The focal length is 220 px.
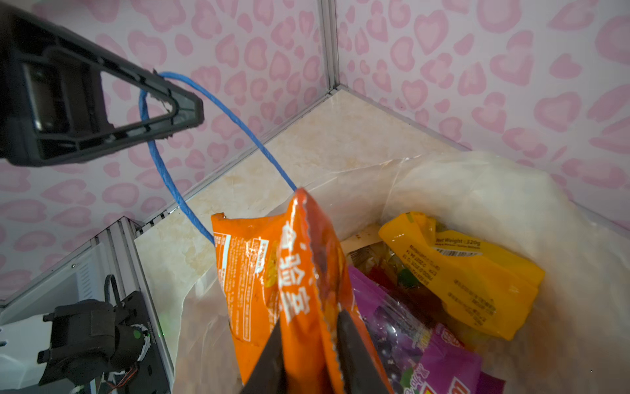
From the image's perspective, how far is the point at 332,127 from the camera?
62.6 centimetres

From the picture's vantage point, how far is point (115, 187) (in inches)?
20.83

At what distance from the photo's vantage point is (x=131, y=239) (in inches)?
21.17

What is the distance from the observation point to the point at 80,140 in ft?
0.378

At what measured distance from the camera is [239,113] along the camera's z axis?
2.061 ft

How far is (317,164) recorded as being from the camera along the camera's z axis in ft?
1.850

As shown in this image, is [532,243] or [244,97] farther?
[244,97]

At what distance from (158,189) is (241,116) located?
0.972ft

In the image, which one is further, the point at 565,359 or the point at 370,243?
the point at 370,243

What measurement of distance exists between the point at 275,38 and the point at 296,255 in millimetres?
661

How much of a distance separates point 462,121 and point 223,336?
0.597 meters

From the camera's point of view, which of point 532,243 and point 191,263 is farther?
point 191,263

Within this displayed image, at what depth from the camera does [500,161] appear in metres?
0.185

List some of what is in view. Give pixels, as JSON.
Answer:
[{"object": "crinkly orange plastic packet", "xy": [251, 273]}]

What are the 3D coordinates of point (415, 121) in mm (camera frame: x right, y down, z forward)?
(279, -195, 603)

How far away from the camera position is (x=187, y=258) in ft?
1.587

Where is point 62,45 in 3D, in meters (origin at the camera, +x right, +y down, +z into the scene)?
(-0.120, -0.068, 0.105)

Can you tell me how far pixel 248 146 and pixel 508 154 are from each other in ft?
2.213
